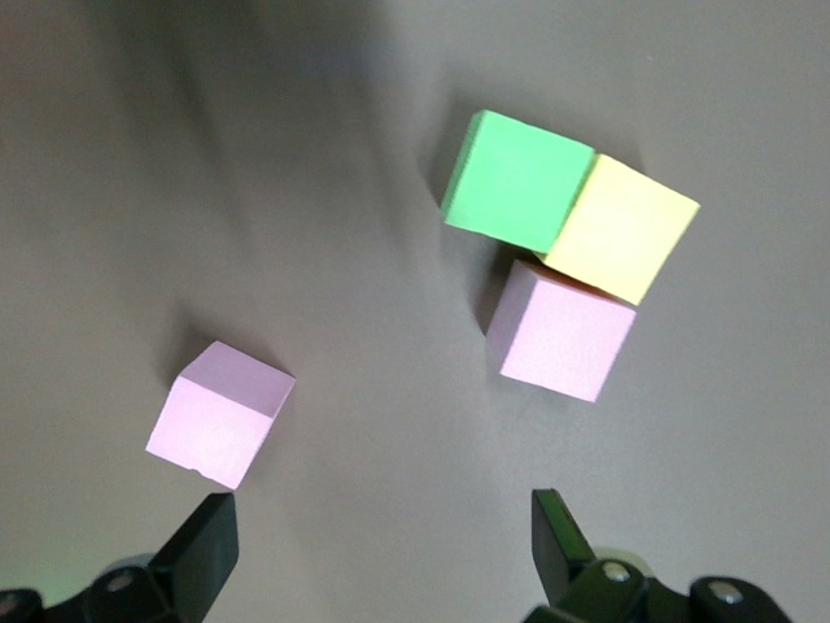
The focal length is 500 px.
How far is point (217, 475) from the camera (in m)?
0.32
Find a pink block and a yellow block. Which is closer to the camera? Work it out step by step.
Pink block: at (226, 399), depth ≈ 30.0 cm
Yellow block: at (627, 221), depth ≈ 26.7 cm
Comparison: 26.7 < 30.0
Answer: yellow block
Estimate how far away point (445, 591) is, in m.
0.41
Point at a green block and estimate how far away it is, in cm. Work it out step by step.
Pixel: (520, 174)
Opposite edges: (497, 238), (536, 127)
Span in pixels = √((536 - 497)² + (238 - 127)²) = 118 px
Real span ≈ 5.9 cm
Distance from the camera = focal length × real span / span in pixels = 500 × 5.9 / 118 = 25.0 cm
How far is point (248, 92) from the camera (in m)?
0.30
